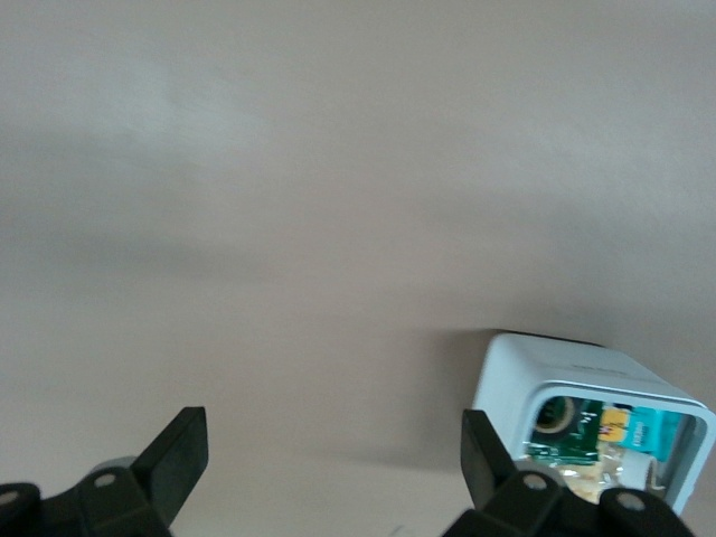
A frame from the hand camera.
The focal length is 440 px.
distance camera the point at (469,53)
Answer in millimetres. 374 mm
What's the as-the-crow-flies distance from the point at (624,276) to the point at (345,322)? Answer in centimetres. 27.9 cm
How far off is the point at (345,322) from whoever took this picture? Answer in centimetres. 43.4 cm
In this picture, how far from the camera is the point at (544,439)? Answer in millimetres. 339 mm
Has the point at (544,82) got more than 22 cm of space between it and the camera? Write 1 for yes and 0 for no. 1
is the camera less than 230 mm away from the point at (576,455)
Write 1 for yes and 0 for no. 0
